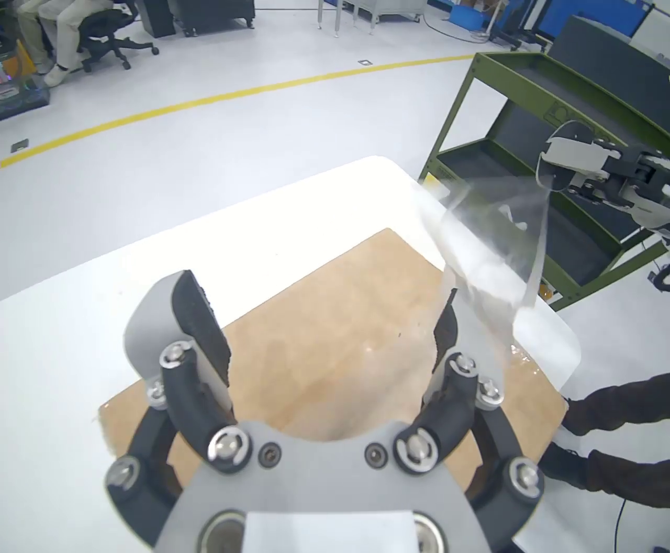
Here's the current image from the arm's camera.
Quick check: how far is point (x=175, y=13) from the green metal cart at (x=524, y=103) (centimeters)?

about 341.6 cm

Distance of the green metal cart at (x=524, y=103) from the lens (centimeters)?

about 59.1 cm

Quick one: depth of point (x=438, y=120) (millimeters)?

about 1987 mm

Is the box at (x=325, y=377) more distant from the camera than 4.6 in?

yep

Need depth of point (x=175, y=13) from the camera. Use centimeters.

about 224.5 cm

